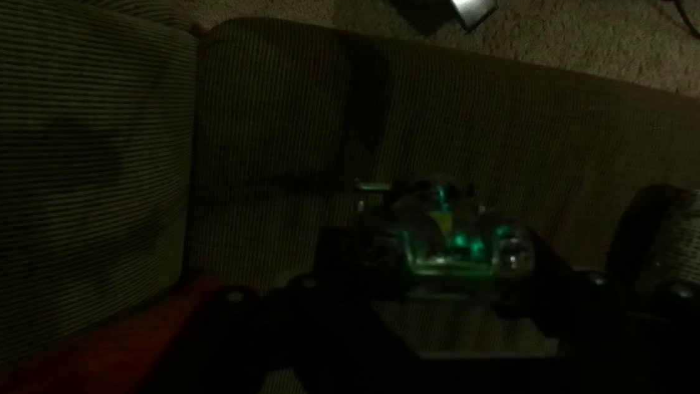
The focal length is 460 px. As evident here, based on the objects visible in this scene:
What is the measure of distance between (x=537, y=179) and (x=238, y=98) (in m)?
0.40

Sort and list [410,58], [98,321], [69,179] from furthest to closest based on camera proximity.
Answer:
[410,58], [98,321], [69,179]

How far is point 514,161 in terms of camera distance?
0.61 metres

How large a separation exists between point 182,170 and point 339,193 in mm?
195

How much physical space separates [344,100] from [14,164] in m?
0.34

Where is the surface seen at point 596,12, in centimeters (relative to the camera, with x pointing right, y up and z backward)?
(52.4, 39.2, -98.9)

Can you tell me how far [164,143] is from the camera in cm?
47.0

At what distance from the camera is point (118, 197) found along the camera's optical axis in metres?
0.42

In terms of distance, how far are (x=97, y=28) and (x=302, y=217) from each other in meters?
0.32

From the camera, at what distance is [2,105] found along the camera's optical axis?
32.7 cm

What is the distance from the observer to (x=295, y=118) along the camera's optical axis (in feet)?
1.84

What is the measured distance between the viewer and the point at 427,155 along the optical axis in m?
0.59

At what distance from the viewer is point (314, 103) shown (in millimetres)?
557

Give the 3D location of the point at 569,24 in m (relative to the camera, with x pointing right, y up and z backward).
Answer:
(0.466, 0.368, -0.988)

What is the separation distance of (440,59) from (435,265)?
0.48 metres

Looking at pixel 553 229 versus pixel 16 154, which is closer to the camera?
pixel 16 154

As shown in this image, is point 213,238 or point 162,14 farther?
point 213,238

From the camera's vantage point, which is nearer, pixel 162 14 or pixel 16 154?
pixel 16 154

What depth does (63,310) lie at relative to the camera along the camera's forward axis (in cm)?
38.8

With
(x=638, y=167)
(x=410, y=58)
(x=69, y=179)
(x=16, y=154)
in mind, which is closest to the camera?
(x=16, y=154)

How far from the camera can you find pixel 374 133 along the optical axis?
57.9cm

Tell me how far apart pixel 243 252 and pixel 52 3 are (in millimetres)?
353

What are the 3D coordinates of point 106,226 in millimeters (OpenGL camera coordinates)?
(-220, -26, -411)
